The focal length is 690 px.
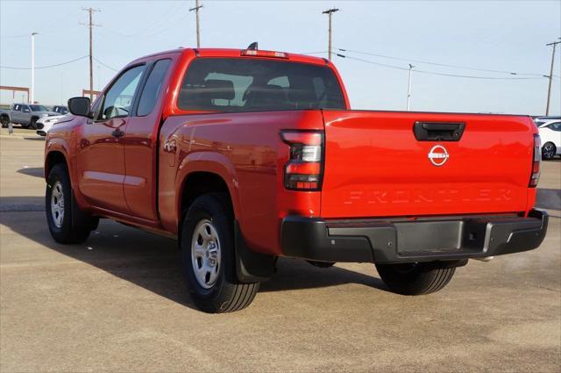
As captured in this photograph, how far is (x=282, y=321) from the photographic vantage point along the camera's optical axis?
485cm

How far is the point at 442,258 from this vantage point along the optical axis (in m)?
4.34

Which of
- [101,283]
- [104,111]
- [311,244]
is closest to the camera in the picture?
[311,244]

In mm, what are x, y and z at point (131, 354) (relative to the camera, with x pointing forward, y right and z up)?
(4078, -888, -995)

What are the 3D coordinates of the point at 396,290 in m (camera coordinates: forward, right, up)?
(5.94, 1.00, -0.90)

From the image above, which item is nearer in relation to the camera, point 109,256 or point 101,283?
point 101,283

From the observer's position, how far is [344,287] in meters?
6.03

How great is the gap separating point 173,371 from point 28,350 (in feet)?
3.12

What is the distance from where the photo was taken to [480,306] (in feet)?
18.0

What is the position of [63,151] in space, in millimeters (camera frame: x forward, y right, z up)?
(7430, -2349, 380)

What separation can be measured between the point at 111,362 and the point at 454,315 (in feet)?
8.61

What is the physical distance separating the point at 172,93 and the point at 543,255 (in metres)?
4.75

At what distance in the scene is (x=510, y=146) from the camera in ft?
15.2

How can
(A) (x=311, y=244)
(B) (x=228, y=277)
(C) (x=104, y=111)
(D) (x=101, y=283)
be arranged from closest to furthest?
1. (A) (x=311, y=244)
2. (B) (x=228, y=277)
3. (D) (x=101, y=283)
4. (C) (x=104, y=111)

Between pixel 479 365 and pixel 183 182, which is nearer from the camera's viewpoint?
pixel 479 365

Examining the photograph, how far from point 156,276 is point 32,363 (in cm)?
231

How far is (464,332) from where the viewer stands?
4762 mm

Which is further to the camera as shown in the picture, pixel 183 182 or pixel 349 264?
pixel 349 264

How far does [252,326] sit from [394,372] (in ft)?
3.80

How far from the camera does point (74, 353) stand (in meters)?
4.06

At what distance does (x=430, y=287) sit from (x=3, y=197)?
8.32 m

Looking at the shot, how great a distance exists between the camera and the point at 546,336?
4.72 m

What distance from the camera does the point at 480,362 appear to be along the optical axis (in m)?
4.14
